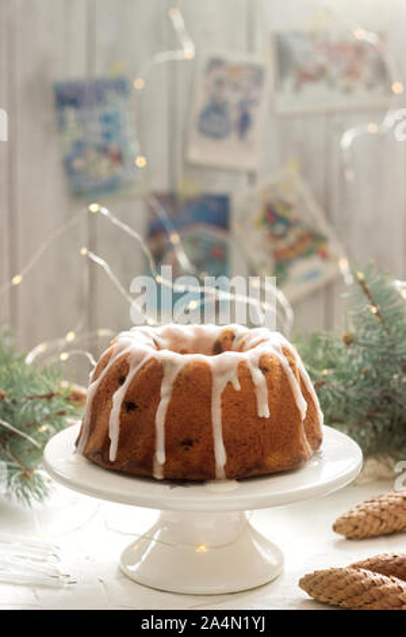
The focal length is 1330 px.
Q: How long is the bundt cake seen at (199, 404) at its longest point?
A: 0.22 meters
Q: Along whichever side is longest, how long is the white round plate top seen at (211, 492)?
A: 0.28 meters
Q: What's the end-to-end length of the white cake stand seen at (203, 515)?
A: 0.29 meters
